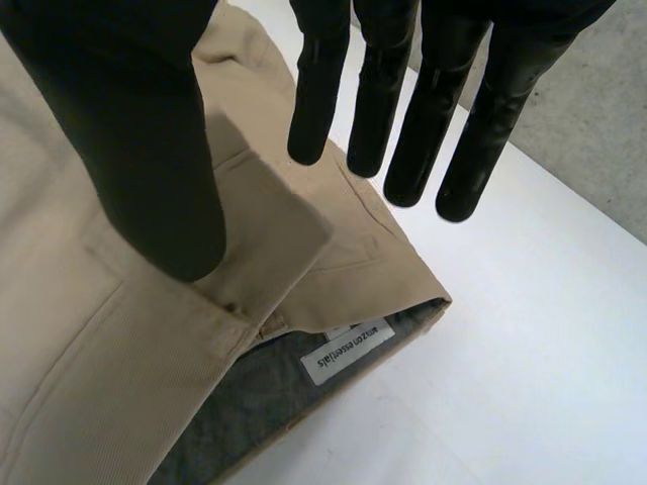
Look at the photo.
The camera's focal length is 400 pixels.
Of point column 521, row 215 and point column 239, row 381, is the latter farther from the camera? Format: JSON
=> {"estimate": false}
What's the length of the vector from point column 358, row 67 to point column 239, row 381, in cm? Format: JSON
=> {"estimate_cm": 55.2}
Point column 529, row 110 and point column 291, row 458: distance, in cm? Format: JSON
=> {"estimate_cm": 62.1}
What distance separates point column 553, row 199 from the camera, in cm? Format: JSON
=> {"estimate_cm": 55.1}
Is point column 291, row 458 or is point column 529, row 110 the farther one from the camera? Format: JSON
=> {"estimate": "point column 529, row 110"}
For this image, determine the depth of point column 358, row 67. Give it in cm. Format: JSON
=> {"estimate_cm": 61.9}
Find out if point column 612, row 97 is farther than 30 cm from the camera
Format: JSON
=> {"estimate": true}
